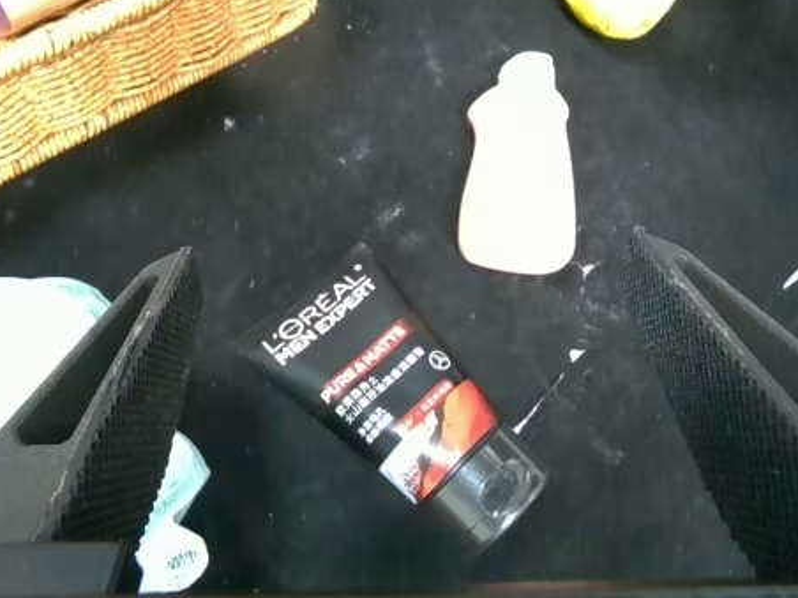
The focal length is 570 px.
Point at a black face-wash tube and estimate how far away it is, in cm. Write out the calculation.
Location: (350, 351)
Edges: (301, 296), (495, 539)
Span in pixels = sqrt((495 - 301)**2 + (539 - 296)**2) = 311 px
Real span ~ 12.3 cm
Distance from the camera = focal length * real span / span in pixels = 570 * 12.3 / 311 = 22.5 cm
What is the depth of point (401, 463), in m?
0.213
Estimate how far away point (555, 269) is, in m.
0.266
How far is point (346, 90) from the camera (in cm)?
29.1
